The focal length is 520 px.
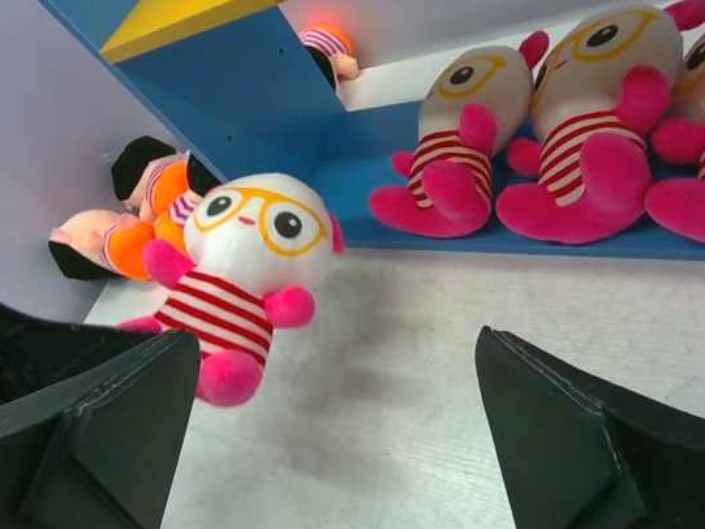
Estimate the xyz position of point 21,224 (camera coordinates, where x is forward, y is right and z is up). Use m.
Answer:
(0.671, -0.445, 0.053)

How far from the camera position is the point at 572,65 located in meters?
0.39

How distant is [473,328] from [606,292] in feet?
0.33

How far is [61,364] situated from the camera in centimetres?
30.6

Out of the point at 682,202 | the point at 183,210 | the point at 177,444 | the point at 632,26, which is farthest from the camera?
the point at 183,210

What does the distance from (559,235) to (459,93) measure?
14.5 cm

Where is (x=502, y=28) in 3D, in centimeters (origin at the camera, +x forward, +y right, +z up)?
(63.3, 18.3, 29.0)

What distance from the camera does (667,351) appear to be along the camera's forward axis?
341 mm

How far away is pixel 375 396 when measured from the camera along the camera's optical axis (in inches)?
16.82

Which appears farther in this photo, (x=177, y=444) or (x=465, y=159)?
(x=465, y=159)

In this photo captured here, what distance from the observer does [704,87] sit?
34.7 cm

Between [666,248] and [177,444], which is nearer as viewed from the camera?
[177,444]

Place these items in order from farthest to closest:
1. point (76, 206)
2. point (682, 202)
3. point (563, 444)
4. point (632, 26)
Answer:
point (76, 206), point (632, 26), point (682, 202), point (563, 444)

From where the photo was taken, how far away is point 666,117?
0.38m

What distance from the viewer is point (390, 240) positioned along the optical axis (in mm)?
502

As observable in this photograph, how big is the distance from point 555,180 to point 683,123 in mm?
88

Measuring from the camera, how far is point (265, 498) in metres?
0.42

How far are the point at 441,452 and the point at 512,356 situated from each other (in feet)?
0.93

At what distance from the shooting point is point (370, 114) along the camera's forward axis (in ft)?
2.07

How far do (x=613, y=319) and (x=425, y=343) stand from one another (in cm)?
14.3

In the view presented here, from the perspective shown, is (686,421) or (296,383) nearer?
(686,421)

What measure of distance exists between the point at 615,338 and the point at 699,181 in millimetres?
114

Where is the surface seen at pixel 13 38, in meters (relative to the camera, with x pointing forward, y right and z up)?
(0.654, -0.444, 0.296)
